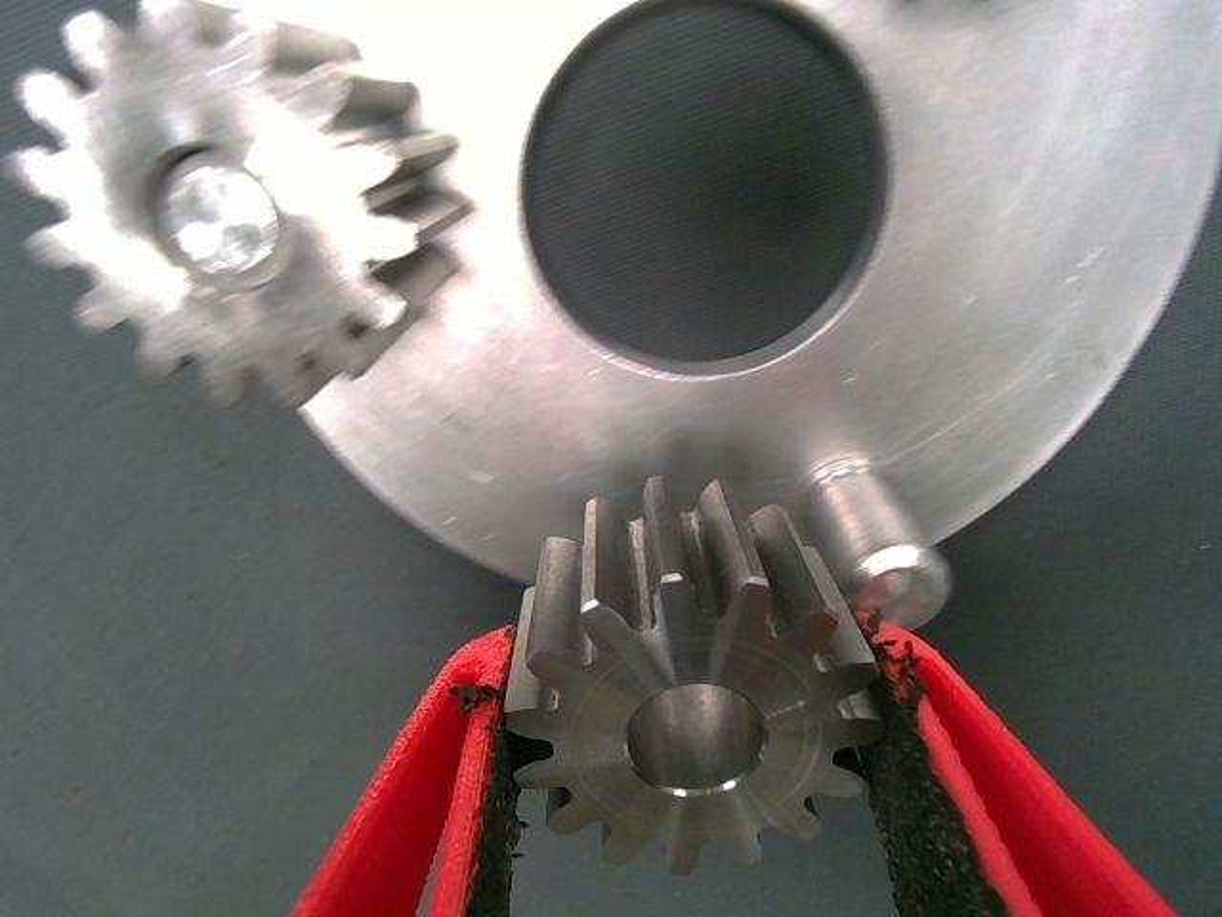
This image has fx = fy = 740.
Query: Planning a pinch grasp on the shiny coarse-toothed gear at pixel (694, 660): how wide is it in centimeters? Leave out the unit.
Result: 3.9
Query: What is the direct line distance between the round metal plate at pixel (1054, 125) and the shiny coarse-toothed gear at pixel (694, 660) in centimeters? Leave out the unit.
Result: 8.7
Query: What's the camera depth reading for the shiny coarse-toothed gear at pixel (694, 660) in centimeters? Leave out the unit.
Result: 7.6
